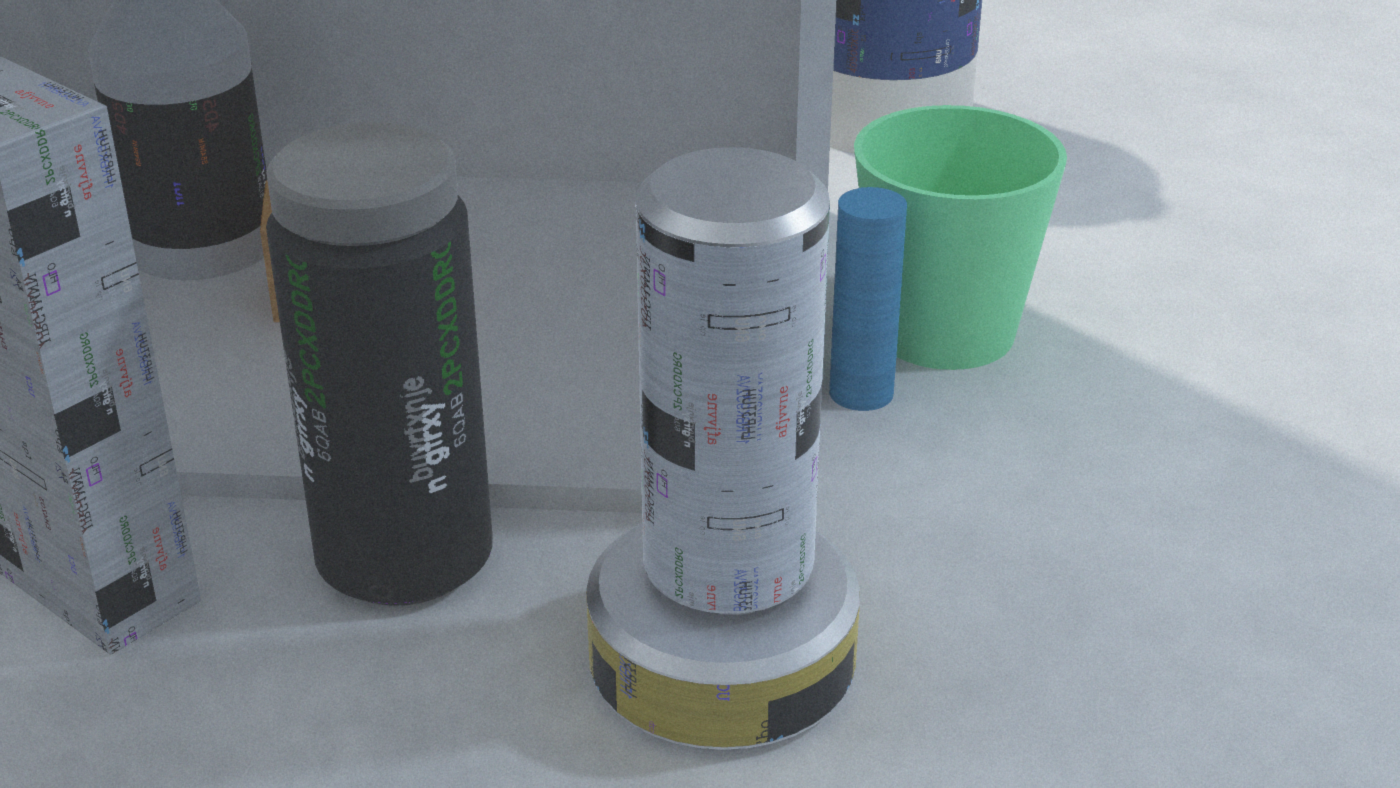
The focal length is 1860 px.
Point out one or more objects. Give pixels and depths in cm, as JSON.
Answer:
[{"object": "can", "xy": [720, 657], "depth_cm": 54.6}, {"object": "cylinder", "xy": [867, 297], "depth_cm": 68.8}]

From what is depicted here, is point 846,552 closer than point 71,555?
No

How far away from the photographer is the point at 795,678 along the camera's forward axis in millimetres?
549

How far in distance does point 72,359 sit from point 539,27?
0.330 meters

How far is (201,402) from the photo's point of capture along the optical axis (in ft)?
2.303

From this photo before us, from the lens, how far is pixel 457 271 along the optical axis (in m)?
0.563

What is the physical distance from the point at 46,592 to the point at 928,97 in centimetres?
47.1

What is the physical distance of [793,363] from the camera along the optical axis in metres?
0.514

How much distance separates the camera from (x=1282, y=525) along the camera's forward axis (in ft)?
2.153

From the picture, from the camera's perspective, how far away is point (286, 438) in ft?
2.239

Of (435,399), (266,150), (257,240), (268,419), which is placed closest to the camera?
(435,399)

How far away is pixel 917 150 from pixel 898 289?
87 mm

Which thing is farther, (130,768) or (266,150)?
(266,150)

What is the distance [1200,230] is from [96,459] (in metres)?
0.500

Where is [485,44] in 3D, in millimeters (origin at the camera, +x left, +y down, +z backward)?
(95, -154, -821)

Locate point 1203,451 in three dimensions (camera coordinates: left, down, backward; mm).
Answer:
(-188, 21, -694)

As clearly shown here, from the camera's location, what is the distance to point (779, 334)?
0.506 metres

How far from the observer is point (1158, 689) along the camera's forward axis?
58.6 cm
